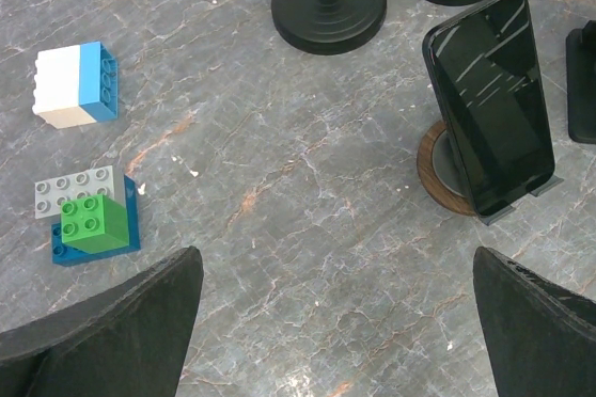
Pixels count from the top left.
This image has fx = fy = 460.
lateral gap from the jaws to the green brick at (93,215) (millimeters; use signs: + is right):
-182
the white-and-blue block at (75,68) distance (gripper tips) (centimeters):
37.7
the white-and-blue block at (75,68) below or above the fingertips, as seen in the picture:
above
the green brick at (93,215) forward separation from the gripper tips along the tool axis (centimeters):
12.7
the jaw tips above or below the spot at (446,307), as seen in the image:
above
